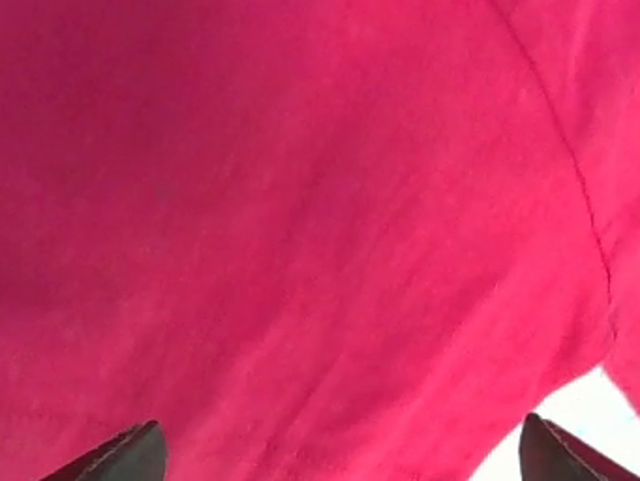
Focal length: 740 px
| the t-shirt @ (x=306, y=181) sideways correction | 0.3 in left |
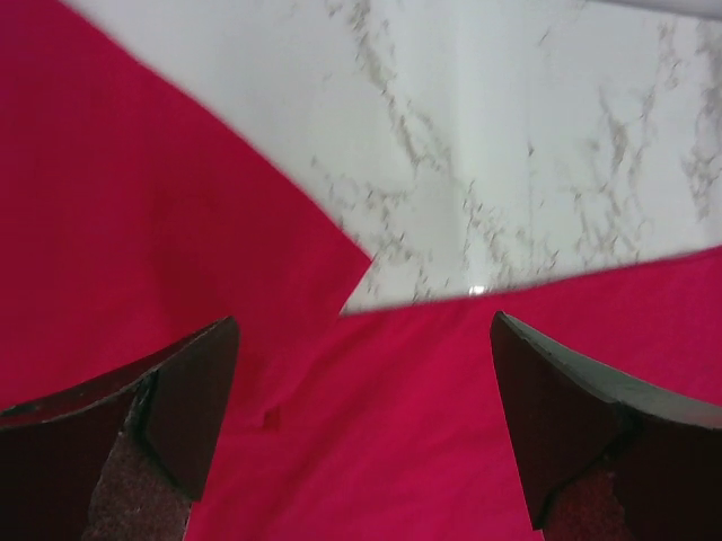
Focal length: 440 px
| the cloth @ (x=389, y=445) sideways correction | 0.5 in right |
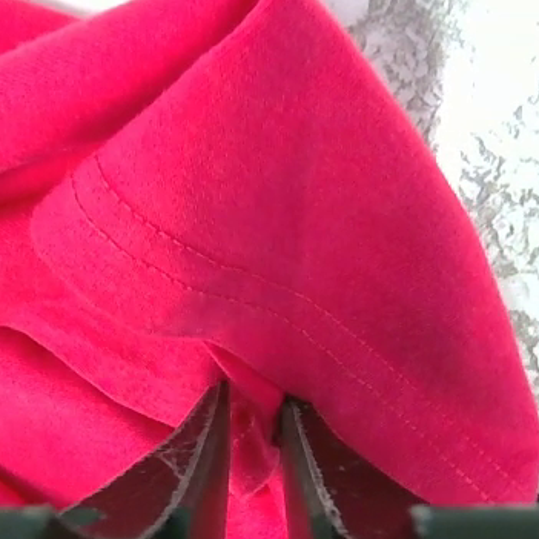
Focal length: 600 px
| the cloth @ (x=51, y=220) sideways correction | 1.5 in left |
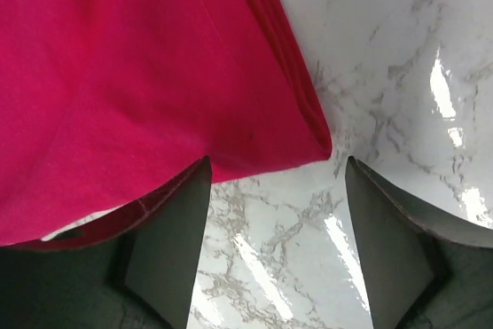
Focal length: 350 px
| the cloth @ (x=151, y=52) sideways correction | 1.9 in left |
